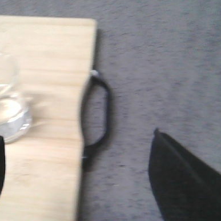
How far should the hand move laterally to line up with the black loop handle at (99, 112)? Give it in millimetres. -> That's 18 mm right.
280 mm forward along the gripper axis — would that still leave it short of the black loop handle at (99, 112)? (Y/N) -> N
